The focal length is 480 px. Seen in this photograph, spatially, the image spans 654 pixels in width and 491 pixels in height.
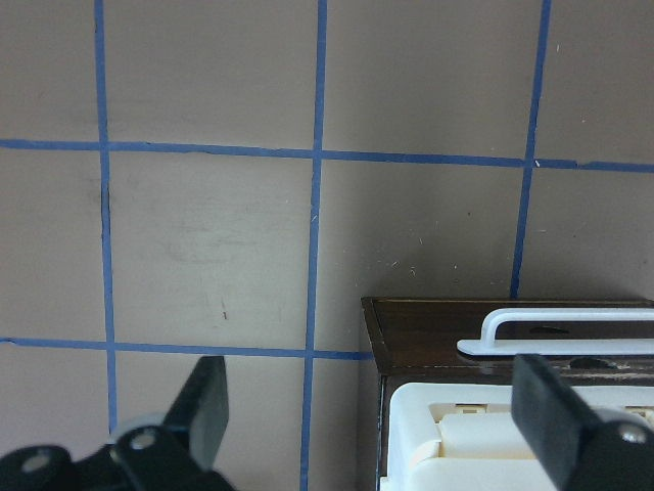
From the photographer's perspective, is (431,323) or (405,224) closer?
(431,323)

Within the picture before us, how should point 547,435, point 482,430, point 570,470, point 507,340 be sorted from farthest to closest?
point 507,340 > point 482,430 > point 547,435 > point 570,470

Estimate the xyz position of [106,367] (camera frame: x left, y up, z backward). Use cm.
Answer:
(27.7, -15.0, -57.9)

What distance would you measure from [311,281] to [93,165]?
11.02 inches

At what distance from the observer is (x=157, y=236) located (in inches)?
21.78

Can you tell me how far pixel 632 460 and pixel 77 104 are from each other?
1.938 ft

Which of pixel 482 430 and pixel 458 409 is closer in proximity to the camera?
pixel 482 430

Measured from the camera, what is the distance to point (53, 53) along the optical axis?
0.520 m

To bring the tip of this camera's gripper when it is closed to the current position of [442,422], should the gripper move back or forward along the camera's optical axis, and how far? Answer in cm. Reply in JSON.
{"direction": "forward", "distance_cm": 14.9}

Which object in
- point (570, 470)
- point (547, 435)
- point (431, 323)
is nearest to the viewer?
point (570, 470)

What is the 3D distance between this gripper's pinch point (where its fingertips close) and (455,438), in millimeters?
172

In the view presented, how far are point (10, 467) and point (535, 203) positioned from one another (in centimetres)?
55.1

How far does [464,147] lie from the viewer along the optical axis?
1.764ft

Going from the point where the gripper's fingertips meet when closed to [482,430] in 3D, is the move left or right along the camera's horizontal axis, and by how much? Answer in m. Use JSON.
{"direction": "right", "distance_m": 0.082}

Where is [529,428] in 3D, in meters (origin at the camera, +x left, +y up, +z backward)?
(-0.053, -0.050, -0.130)

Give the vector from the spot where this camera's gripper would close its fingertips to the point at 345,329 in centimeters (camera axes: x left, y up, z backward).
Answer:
(-0.1, -6.4, -41.3)

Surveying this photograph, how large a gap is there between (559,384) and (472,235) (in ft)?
1.469

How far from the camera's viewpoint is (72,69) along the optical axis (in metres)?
0.523

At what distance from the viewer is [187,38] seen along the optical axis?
0.518 meters

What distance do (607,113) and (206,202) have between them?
18.18 inches

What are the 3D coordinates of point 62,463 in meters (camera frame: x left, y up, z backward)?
(0.054, -0.043, -0.093)

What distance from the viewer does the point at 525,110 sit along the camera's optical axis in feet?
1.744

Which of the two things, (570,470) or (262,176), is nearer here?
(570,470)

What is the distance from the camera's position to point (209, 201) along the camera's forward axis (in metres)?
0.547

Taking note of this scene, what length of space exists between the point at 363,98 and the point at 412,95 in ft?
0.178

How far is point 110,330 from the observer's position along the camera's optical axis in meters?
0.571

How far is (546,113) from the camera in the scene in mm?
532
